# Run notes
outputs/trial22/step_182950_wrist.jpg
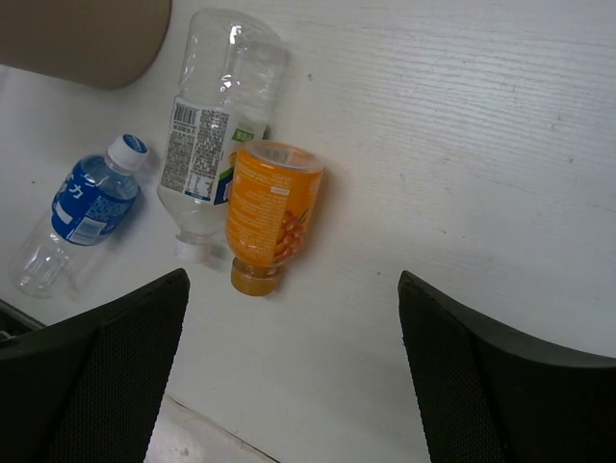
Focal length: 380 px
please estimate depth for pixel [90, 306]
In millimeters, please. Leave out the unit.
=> 441
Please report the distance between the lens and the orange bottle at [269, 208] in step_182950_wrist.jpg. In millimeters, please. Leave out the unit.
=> 257
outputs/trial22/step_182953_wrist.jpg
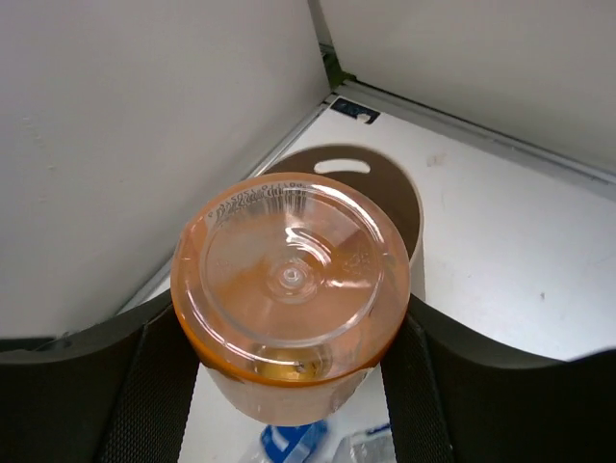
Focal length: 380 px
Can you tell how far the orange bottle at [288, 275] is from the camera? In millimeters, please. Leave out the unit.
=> 104
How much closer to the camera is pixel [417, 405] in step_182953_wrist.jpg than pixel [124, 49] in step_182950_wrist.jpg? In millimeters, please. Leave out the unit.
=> 252
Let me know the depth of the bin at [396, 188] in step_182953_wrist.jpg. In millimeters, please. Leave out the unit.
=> 365
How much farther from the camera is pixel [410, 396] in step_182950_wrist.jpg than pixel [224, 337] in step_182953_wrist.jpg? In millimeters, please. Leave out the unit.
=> 204
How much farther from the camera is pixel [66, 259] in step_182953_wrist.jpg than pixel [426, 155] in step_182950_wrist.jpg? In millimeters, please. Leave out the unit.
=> 358
